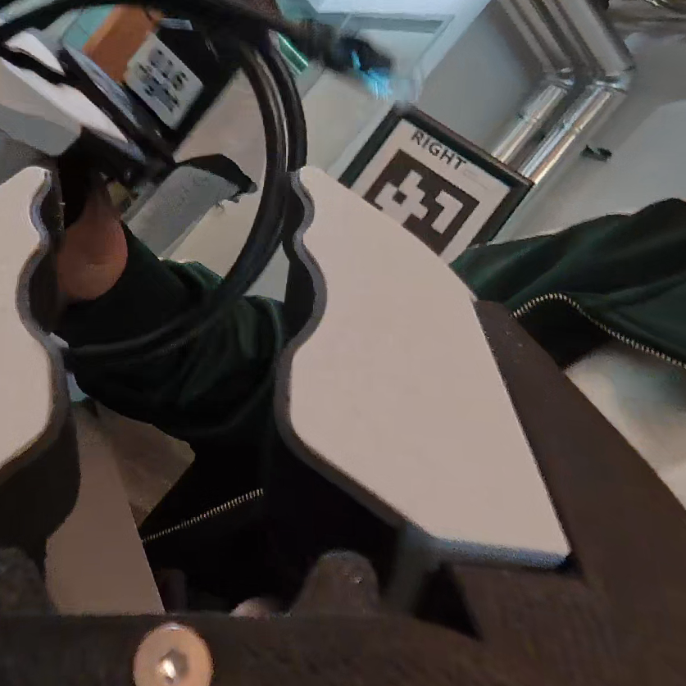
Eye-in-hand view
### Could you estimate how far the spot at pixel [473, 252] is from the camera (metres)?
Roughly 0.519 m.

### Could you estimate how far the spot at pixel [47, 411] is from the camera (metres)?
Roughly 0.072 m.

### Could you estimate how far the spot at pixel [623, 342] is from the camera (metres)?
Roughly 0.416 m.

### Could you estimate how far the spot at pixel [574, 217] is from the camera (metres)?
Roughly 3.235 m.

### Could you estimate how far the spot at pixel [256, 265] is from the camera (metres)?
Roughly 0.191 m.

